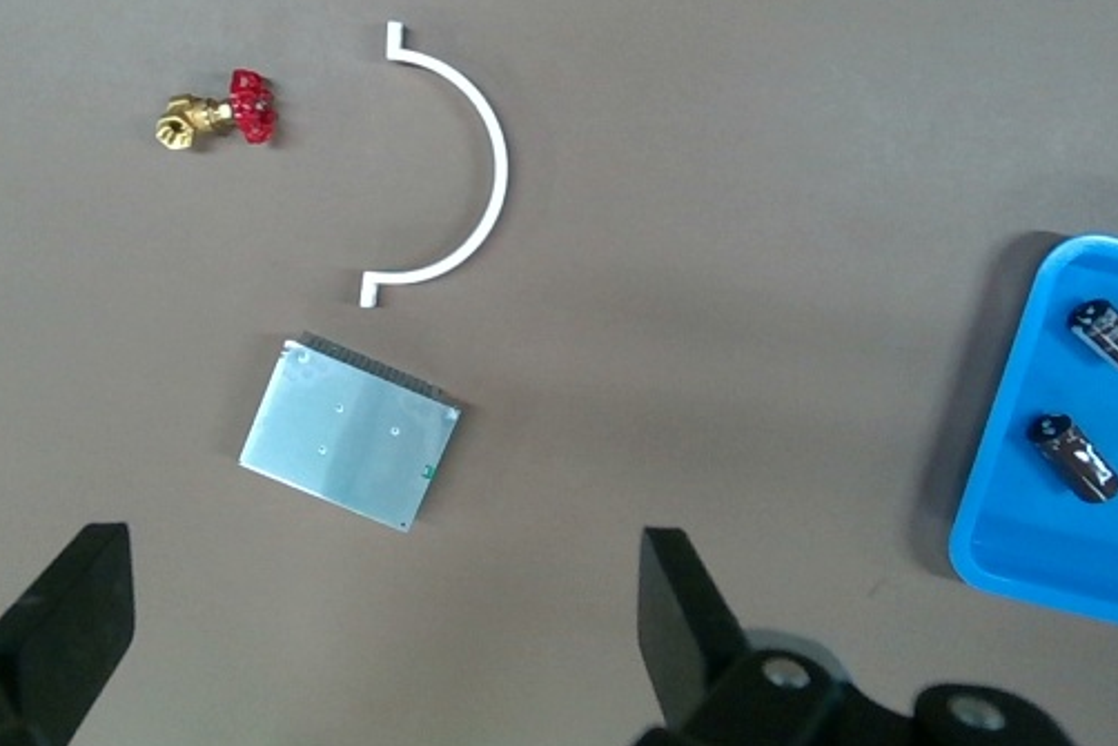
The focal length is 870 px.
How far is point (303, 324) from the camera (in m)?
0.629
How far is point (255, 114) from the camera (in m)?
0.569
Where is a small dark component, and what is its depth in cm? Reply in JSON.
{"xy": [1058, 439], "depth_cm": 59.5}
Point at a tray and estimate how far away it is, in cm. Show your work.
Position in the image: (1047, 548)
Opposite edges: (1046, 257), (1046, 604)
Apparent span = 604 − 257 = 347 px
True span ≈ 25.0 cm
Depth = focal length × true span ÷ apparent span = 870 × 25.0 ÷ 347 = 62.7 cm
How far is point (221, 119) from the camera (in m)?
0.584
